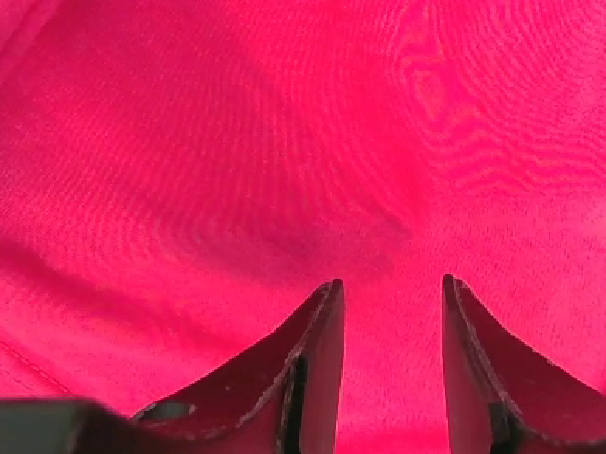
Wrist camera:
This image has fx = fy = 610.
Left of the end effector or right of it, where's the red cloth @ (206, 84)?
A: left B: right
A
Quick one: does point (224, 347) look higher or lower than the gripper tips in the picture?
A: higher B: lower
B
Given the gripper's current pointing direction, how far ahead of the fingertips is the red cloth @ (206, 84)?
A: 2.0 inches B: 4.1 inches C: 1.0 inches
C
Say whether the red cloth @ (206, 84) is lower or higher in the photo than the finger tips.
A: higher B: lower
A
